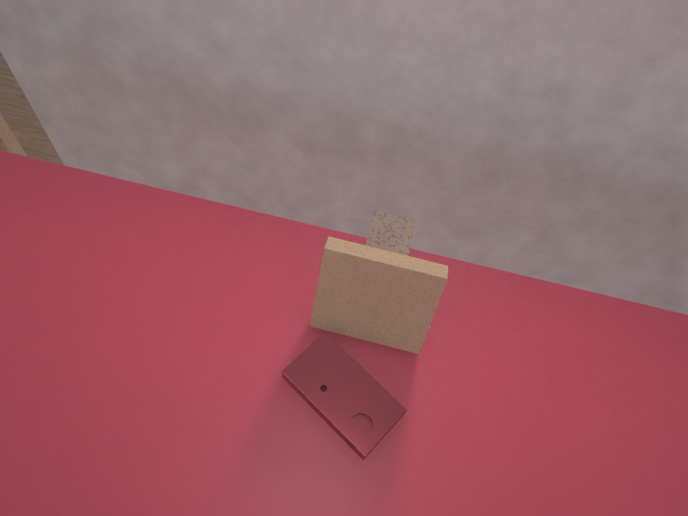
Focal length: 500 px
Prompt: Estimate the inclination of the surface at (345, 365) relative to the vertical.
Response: 90°

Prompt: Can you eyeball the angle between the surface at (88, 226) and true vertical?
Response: 90°

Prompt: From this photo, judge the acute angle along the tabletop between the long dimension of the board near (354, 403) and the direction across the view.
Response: 44°

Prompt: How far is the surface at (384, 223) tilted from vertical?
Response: 90°

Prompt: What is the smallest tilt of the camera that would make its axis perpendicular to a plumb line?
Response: 58°

